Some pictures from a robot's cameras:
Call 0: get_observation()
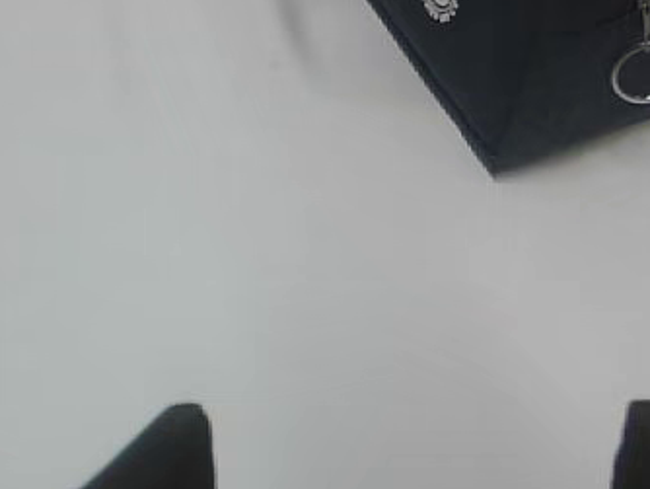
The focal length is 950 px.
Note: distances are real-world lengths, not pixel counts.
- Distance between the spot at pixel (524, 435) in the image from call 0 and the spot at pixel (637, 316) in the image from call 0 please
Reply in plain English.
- Best guess: 68 millimeters.
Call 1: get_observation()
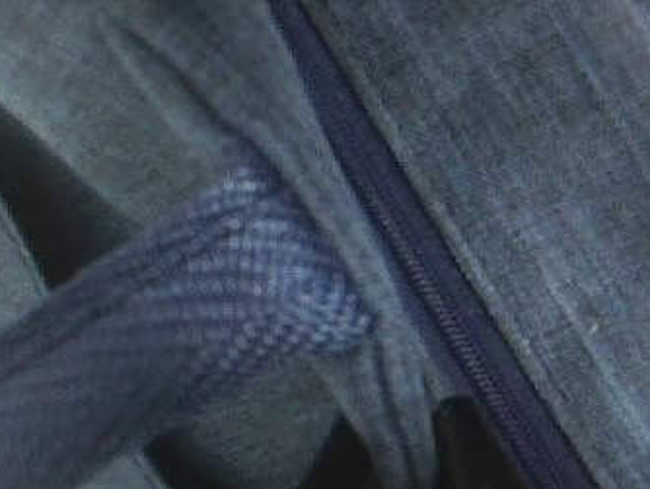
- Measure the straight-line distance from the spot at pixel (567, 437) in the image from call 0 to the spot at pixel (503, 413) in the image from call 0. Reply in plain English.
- My estimate is 26 millimeters.
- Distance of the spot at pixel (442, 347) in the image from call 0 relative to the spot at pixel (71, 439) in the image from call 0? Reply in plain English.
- approx 152 millimeters
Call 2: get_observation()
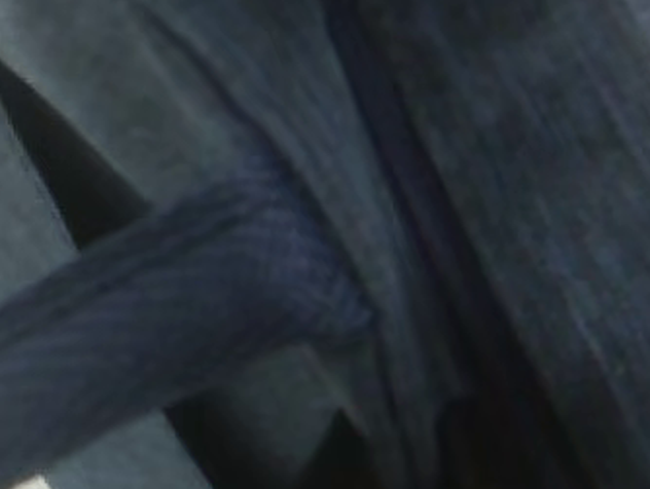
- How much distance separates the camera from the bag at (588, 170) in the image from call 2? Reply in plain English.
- The depth is 95 millimeters.
